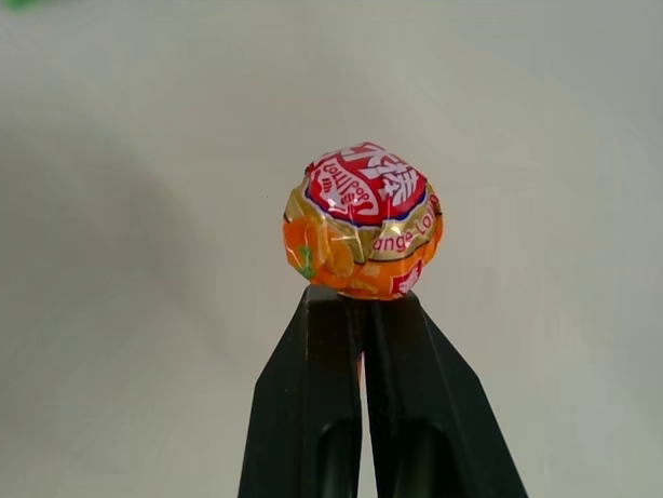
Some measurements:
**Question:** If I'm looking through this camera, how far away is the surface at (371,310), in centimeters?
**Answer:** The estimated depth of the surface at (371,310) from the camera is 8 cm.

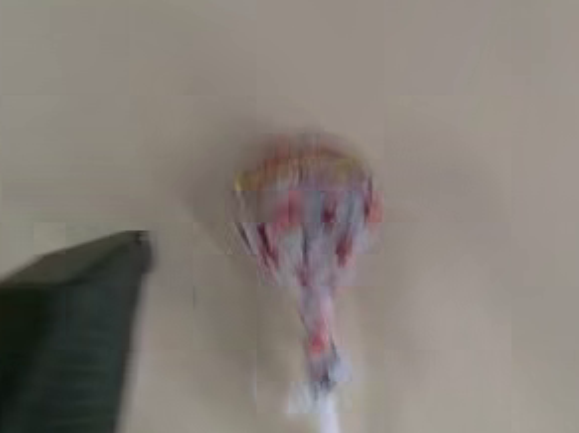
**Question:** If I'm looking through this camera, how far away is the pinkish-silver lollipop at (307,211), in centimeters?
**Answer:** The estimated depth of the pinkish-silver lollipop at (307,211) from the camera is 13 cm.

